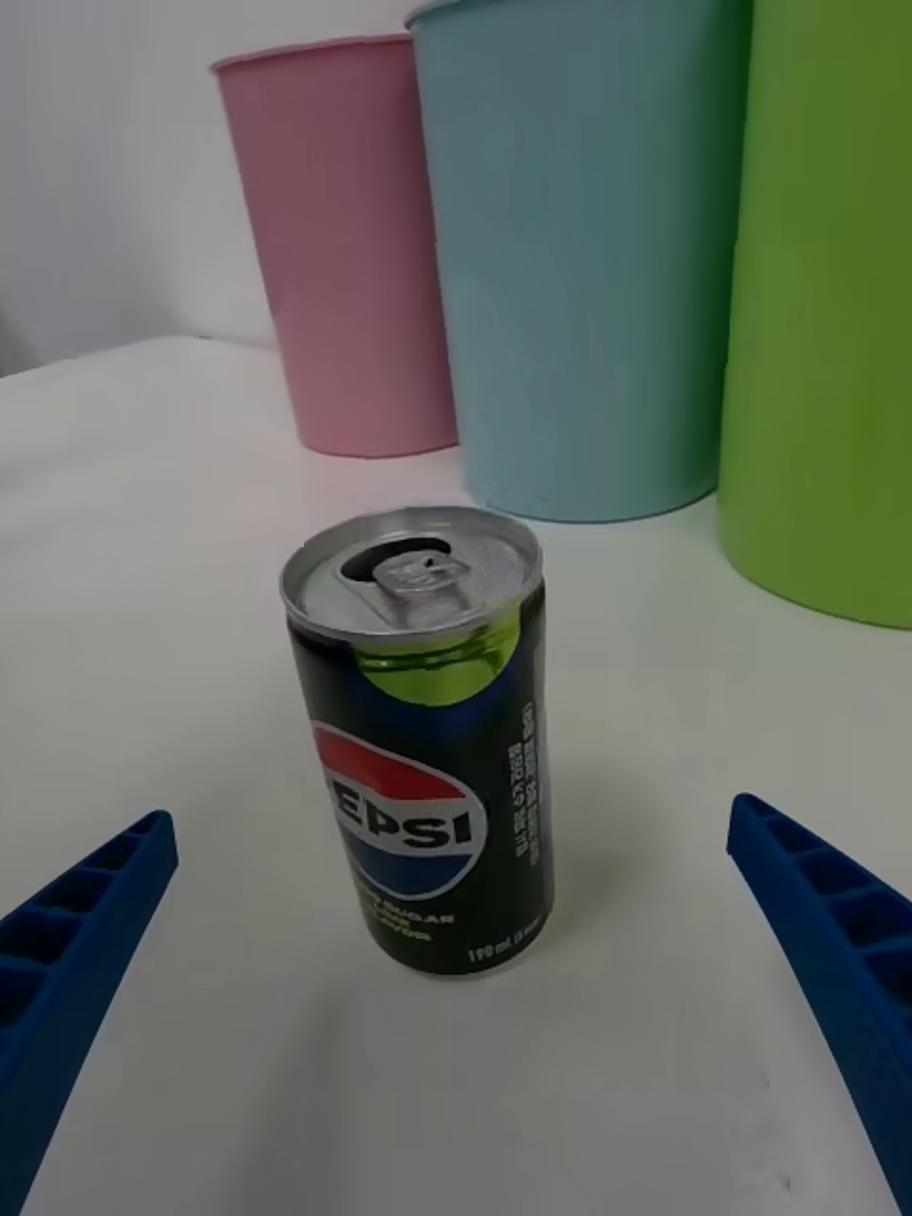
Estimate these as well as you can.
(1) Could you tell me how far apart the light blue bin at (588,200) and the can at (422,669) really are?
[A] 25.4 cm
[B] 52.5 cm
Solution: A
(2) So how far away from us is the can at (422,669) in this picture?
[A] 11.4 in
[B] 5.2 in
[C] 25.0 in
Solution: B
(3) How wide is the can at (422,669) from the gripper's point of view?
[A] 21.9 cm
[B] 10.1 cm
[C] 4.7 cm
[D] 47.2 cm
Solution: C
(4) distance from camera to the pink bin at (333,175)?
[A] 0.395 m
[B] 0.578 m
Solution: A
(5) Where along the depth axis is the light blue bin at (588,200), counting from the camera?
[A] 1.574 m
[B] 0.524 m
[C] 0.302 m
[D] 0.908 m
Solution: C
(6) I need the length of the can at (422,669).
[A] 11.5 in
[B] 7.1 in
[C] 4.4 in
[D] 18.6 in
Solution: C
